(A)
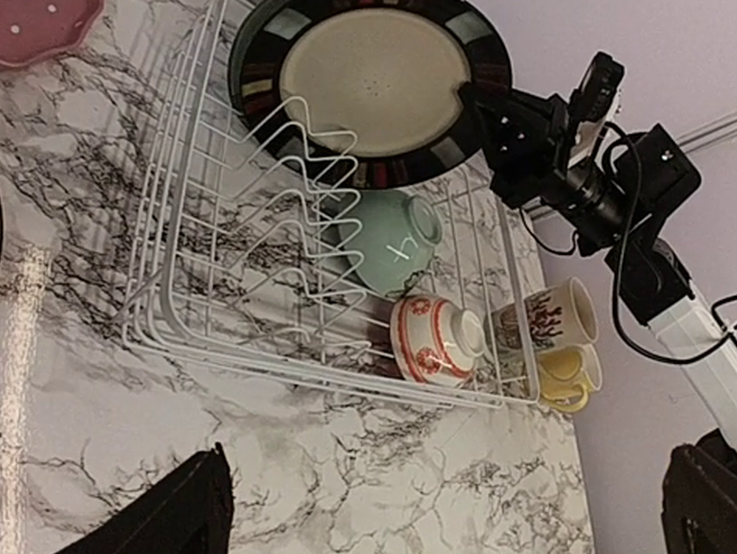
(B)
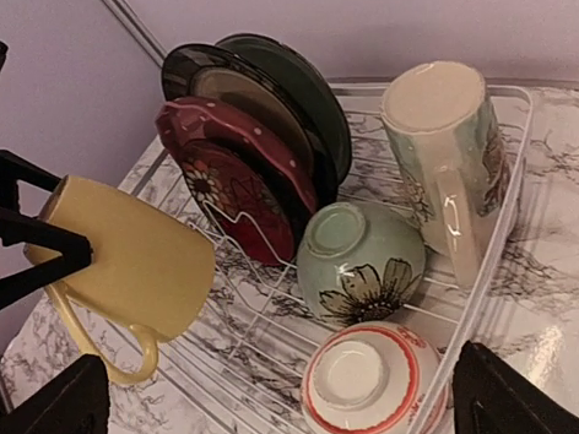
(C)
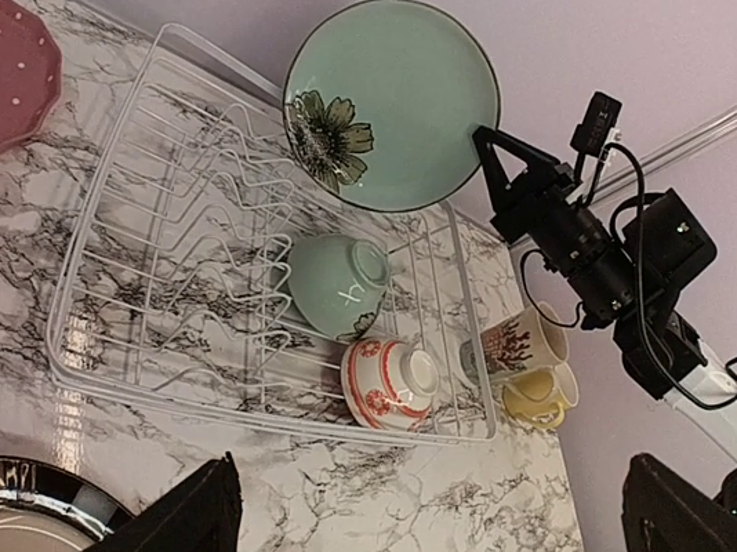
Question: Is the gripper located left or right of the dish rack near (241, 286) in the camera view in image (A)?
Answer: right

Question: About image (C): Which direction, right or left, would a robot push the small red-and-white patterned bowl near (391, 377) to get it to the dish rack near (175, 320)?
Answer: left

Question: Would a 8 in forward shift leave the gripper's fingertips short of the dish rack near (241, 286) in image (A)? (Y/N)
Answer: Y

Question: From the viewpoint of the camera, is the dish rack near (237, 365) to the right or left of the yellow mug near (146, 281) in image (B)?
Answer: right

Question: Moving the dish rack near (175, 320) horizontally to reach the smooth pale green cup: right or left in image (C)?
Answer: right

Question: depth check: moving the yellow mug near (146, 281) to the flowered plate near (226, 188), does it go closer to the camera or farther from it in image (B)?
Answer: farther

